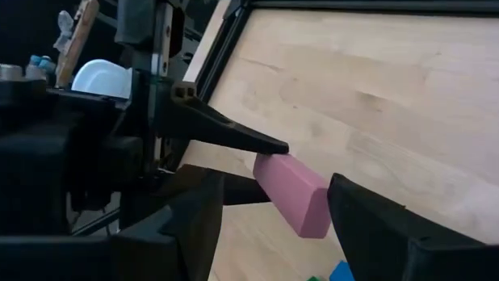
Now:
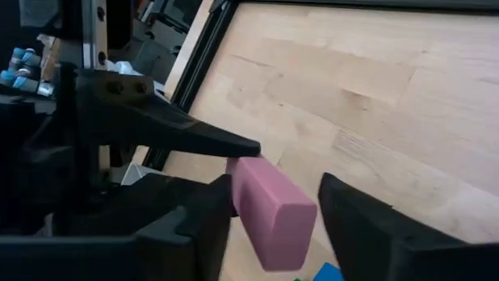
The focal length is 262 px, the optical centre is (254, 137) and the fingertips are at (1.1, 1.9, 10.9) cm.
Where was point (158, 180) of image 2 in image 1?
[195, 170]
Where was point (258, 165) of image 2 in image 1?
[289, 161]
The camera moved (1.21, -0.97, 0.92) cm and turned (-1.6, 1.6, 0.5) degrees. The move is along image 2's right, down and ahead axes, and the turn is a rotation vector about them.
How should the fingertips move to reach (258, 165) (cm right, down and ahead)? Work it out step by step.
In image 1: (289, 161)
Lens distortion: small
Without the rotation = (289, 161) rotated by (1.6, -1.6, -0.5) degrees = (282, 153)
Shift in x = 282 - 258 = 24 px
Pixels from centre = 282 - 254 = 28 px
Depth = (focal length * move right - pixels from centre * move ahead) / shift = (262 * 1.21 - 28 * 0.92) / 24 = (317.02 - 25.76) / 24 = 291.26 / 24 = 12.1 cm
Right of the camera = (x - centre x) * depth / focal length = (258 - 254) * 12.1 / 262 = 0.2 cm
Down from the camera = (y - centre y) * depth / focal length = (165 - 137) * 12.1 / 262 = 1.3 cm
From the fingertips = (right, down, depth) - fingertips = (0.2, 1.3, 12.1) - (1.1, 1.9, 10.9) = (-0.9, -0.6, 1.2) cm
Is that point where the fingertips would close? maybe
